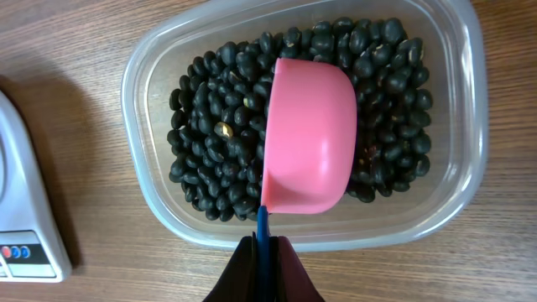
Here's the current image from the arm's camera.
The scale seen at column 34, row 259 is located 29.4 centimetres from the end effector's fingertips.
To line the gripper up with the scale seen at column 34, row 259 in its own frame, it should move 22.9 centimetres left and 13.7 centimetres down.
